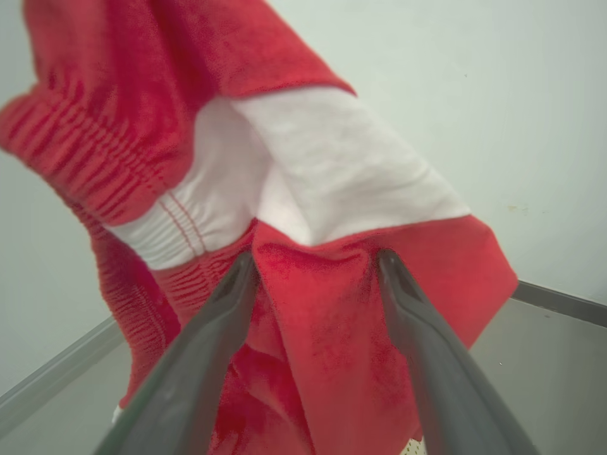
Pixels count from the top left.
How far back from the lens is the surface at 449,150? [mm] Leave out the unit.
523
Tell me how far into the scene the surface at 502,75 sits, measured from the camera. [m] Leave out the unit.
0.419
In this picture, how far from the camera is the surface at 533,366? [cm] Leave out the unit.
47.3
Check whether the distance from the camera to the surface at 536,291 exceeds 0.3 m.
yes
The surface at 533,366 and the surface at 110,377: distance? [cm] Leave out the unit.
78.8
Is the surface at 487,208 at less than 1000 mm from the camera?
yes
